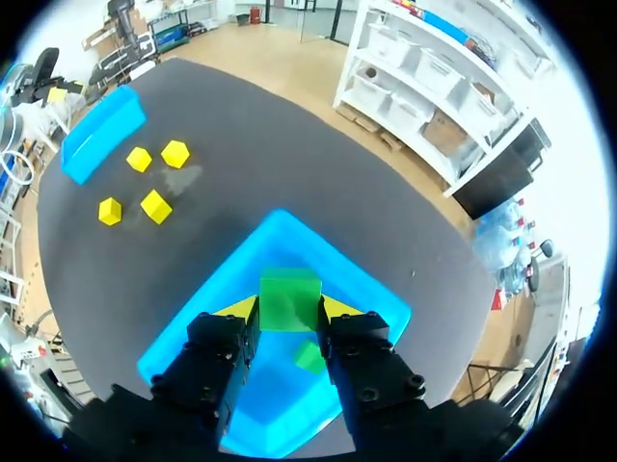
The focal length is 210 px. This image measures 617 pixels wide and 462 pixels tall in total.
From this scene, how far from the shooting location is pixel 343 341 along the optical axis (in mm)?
73

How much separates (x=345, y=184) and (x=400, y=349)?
9.78 inches

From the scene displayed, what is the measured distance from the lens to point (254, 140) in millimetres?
308

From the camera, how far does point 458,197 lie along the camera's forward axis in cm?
118.8

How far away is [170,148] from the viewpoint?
26.0cm

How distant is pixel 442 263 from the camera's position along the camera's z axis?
253mm

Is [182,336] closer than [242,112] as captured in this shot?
Yes

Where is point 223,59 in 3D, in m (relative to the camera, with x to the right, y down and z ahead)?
(-0.838, -1.901, 1.637)

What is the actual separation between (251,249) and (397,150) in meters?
1.493

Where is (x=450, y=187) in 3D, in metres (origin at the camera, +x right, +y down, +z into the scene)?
(1.095, -0.269, 1.128)

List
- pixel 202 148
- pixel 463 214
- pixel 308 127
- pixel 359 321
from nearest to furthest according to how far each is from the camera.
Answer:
pixel 359 321
pixel 202 148
pixel 308 127
pixel 463 214

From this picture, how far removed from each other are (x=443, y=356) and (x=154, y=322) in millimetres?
415

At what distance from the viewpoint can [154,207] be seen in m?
0.223

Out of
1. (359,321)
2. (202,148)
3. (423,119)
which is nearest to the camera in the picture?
(359,321)

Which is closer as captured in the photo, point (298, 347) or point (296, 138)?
point (298, 347)

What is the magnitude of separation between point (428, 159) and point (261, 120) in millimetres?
1273

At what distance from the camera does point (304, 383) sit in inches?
7.33

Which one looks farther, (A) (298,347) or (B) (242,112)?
(B) (242,112)

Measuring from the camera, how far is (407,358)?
201 mm

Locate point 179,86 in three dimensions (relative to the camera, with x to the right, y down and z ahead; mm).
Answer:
(-300, -358, 368)

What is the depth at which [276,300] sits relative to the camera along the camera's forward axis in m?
0.106

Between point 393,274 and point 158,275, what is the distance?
313 mm
